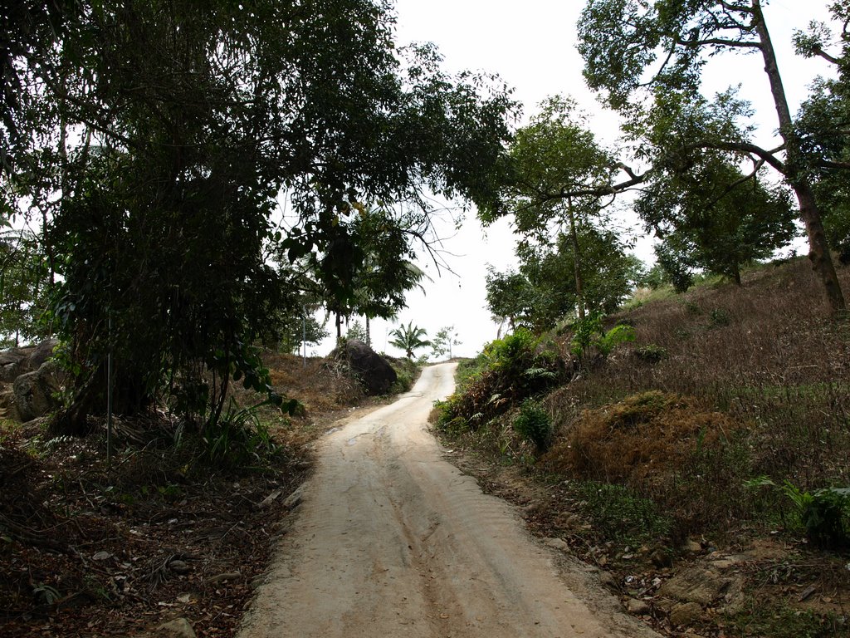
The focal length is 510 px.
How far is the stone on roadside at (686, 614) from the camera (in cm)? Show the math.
Endpoints: (669, 617), (704, 611)
True size ≈ 25.9 cm
Apparent size = √((704 - 669)² + (617 - 611)²) = 36 px
Depth = focal length · true size / apparent size = 510 · 25.9 / 36 = 366.9 cm
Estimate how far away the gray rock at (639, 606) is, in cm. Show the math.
Endpoints: (625, 604), (650, 610)
True size ≈ 19.3 cm
Apparent size = √((650 - 625)² + (610 - 604)²) = 26 px
Depth = focal length · true size / apparent size = 510 · 19.3 / 26 = 378.6 cm
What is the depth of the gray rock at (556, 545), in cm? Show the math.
Endpoints: (543, 539), (569, 548)
True size ≈ 27.0 cm
Apparent size = √((569 - 543)² + (548 - 539)²) = 28 px
Depth = focal length · true size / apparent size = 510 · 27.0 / 28 = 491.8 cm
